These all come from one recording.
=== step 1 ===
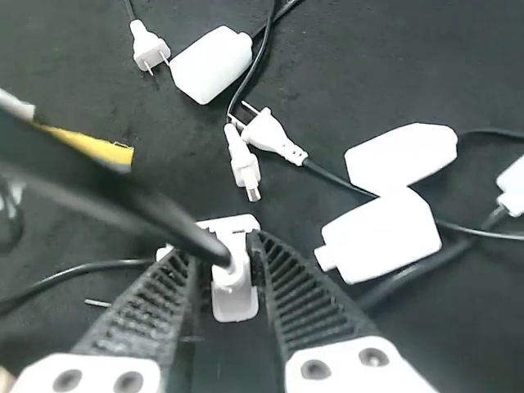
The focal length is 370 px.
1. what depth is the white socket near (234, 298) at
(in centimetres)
12.2cm
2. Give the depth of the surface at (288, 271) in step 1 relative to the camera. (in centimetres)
11.0cm
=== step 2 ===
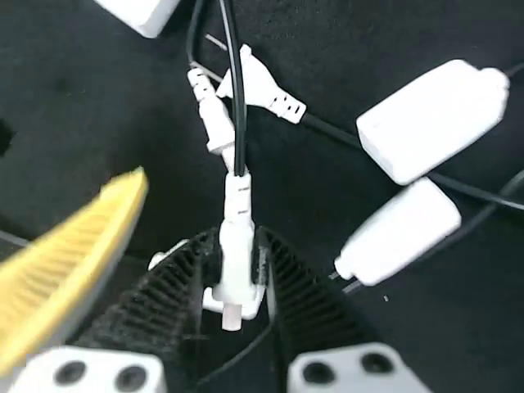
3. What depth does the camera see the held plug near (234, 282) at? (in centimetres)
12.0cm
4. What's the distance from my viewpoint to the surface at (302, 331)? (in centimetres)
8.4cm
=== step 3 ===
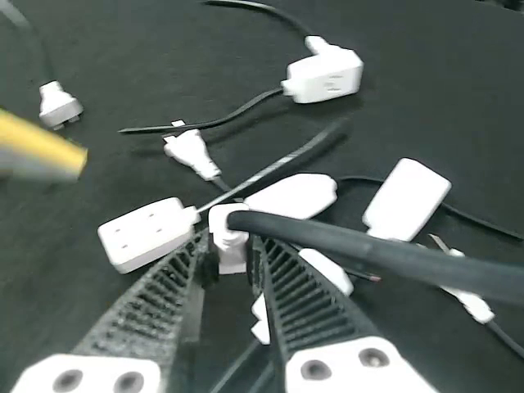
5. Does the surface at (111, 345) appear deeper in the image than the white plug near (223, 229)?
no
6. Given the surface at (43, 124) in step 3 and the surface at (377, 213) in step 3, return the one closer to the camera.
the surface at (377, 213) in step 3
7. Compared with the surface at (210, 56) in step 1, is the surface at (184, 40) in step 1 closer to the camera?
no
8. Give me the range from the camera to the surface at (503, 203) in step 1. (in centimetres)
18.8cm
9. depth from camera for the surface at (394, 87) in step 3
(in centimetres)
30.1cm
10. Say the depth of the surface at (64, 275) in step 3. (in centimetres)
23.5cm
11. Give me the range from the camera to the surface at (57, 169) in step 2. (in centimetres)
19.1cm
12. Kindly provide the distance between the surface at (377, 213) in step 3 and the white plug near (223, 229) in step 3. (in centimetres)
13.4cm
